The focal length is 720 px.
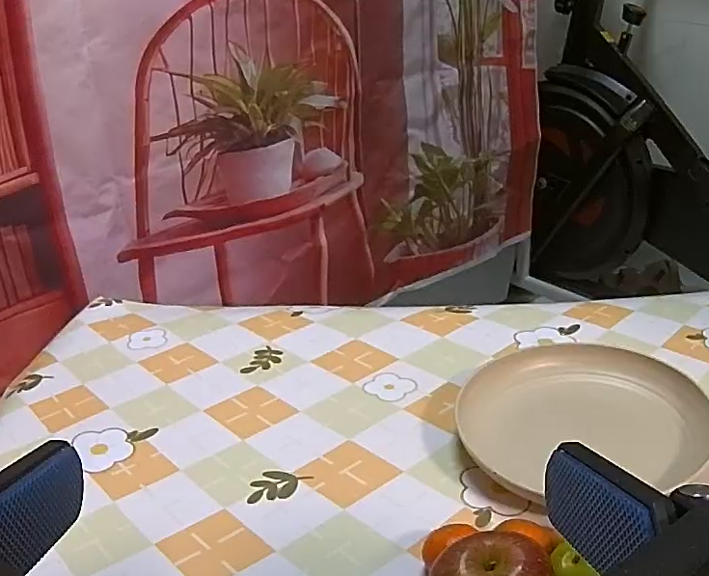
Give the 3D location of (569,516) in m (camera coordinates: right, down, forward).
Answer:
(0.039, 0.041, 0.123)

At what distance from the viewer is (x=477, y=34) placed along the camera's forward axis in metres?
1.32

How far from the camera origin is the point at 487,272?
1.58 meters

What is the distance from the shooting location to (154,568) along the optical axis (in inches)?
16.22

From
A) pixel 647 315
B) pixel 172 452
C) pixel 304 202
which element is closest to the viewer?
pixel 172 452

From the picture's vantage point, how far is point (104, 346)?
2.184ft

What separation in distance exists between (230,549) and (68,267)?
0.60m

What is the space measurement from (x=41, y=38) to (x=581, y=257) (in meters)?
1.26

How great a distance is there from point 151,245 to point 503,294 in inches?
36.40

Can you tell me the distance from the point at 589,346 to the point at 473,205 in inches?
35.71

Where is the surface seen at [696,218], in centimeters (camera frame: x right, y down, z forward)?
(72.4, -14.3, 140.1)

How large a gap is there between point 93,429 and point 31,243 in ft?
1.38

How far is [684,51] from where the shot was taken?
1539 millimetres

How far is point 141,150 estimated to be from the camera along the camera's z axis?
946 millimetres

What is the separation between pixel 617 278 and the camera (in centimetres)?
168.7

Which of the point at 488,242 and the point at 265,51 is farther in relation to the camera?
the point at 488,242

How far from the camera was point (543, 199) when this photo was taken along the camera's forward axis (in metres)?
1.65

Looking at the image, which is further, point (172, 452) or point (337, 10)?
point (337, 10)

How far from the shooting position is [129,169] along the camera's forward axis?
0.94m

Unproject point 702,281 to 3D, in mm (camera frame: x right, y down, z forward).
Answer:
(830, -14, 1581)

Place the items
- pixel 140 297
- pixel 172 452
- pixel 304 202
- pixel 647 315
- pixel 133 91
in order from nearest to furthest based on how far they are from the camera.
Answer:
pixel 172 452 → pixel 647 315 → pixel 133 91 → pixel 140 297 → pixel 304 202

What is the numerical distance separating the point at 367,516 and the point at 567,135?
1283mm

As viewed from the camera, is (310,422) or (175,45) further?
(175,45)
